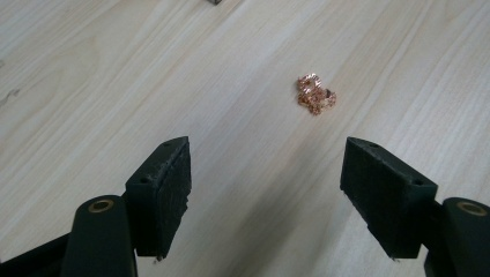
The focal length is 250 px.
Q1. Can I get the width of the small tangled trinket at (314, 95), in inches?
A1. approximately 0.6 inches

Q2. wondering how long the small tangled trinket at (314, 95) is
(Unit: inches)
A2. approximately 1.0 inches

Q3. camera to the small tangled trinket at (314, 95) distance pls
(Unit: inches)
A3. approximately 5.8 inches

